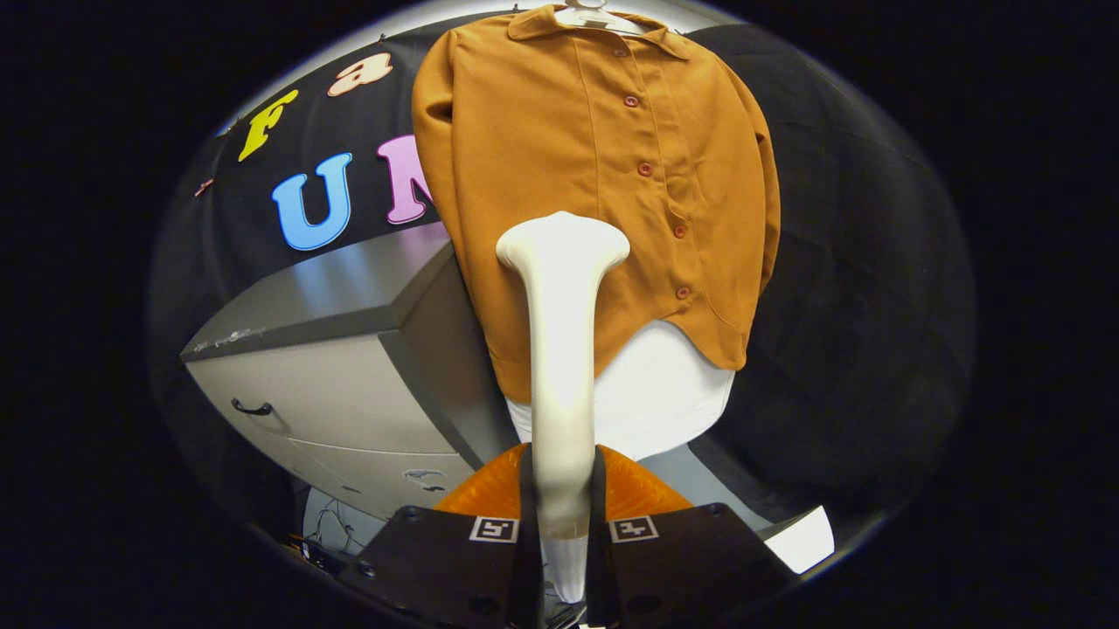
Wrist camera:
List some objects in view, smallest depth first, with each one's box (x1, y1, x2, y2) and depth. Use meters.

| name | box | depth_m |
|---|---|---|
| white garment | [506, 321, 734, 460] | 0.361 |
| pink letter N | [377, 135, 431, 225] | 0.550 |

